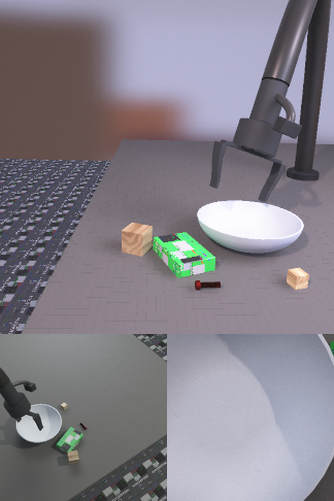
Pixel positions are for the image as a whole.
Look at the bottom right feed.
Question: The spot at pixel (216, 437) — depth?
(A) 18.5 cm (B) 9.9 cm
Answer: A

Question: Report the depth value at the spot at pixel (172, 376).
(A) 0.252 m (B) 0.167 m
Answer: B

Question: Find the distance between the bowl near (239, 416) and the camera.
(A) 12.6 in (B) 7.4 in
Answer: B

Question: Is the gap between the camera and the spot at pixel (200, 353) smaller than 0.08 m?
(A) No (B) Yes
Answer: A

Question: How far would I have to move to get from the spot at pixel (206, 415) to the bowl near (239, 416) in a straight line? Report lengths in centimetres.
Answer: 2.8 cm

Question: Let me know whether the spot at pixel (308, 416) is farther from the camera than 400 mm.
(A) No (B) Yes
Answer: A

